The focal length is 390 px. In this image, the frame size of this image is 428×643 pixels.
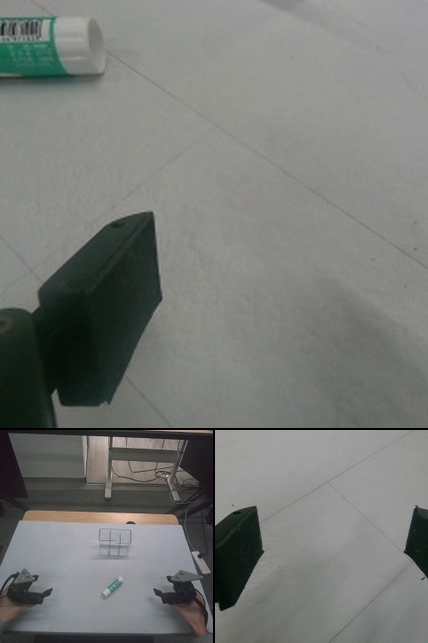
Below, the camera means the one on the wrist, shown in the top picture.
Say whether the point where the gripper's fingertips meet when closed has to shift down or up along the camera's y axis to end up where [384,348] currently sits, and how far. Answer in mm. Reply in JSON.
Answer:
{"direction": "down", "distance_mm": 35}

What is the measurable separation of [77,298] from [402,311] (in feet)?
0.346

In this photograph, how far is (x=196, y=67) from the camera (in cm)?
19.6

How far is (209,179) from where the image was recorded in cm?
15.9

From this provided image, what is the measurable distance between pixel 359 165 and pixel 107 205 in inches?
4.06

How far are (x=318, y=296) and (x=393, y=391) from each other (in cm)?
3.7

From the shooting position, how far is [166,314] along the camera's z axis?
132mm

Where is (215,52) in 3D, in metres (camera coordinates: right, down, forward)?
(0.001, -0.083, 0.201)

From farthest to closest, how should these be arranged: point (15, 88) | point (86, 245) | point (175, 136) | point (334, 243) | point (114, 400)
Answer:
point (15, 88), point (175, 136), point (334, 243), point (114, 400), point (86, 245)

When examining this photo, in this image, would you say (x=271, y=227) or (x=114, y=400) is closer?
(x=114, y=400)

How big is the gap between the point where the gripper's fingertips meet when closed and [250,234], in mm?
35

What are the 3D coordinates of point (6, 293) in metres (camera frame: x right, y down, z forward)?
(-0.070, 0.027, 0.141)

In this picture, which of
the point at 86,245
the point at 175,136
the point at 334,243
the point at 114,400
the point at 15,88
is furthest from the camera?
the point at 15,88

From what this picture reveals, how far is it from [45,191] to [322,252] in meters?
0.110

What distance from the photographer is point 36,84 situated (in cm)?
19.5

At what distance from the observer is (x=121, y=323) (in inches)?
3.13

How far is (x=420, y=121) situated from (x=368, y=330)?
0.102 metres

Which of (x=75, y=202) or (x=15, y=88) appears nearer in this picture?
(x=75, y=202)

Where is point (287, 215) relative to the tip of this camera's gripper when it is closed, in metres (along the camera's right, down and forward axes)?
(0.006, -0.008, 0.037)

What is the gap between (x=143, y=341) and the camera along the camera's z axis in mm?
128

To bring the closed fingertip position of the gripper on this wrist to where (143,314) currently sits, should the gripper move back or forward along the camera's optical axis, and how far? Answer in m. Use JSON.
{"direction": "back", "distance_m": 0.020}

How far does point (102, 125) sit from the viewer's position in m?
0.178

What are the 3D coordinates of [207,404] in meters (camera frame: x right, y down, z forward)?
(-0.002, 0.057, 0.116)

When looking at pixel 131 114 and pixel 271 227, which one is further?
pixel 131 114

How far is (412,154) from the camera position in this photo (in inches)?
6.22

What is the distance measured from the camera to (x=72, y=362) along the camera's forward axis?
0.070 metres

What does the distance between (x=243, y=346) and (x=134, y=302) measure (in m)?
0.052
